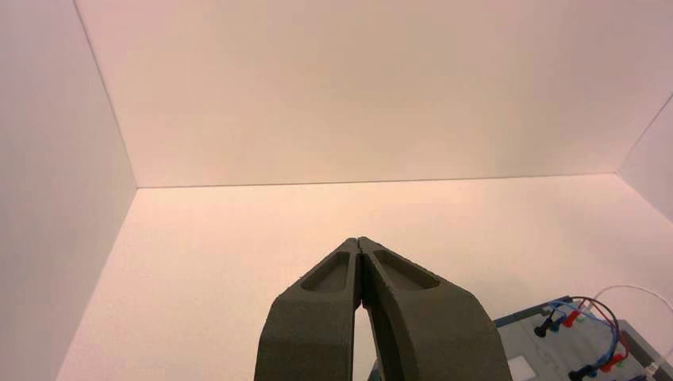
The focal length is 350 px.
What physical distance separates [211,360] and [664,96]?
39.39 inches

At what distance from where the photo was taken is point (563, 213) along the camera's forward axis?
0.728 metres

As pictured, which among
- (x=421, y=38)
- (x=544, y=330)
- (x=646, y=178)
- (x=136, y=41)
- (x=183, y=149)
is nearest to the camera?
(x=544, y=330)

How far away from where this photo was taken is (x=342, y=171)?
0.730 meters

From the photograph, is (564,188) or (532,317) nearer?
(532,317)

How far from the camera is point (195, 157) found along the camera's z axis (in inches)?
25.82

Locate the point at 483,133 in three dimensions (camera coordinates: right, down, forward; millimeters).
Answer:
(310, -125, 718)

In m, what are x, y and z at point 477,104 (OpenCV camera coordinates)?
(0.277, -0.174, 0.669)

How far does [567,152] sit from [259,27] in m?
0.719

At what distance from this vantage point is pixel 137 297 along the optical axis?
1.679 ft

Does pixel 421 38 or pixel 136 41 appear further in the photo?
pixel 421 38

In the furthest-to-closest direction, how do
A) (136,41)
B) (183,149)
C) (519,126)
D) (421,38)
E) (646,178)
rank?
(646,178)
(519,126)
(183,149)
(421,38)
(136,41)

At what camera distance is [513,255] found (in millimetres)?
631

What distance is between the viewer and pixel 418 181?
770 millimetres

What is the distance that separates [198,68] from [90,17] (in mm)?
153

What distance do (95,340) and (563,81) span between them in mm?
897

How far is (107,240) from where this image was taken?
0.559 m

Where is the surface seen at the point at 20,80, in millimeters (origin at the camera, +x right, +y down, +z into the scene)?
(-347, -124, 375)

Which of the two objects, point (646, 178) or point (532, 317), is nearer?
point (532, 317)

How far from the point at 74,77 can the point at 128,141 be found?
0.159 m

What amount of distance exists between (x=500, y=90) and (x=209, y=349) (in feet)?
2.179

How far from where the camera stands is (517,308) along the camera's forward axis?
0.548 metres

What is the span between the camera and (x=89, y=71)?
1.662ft
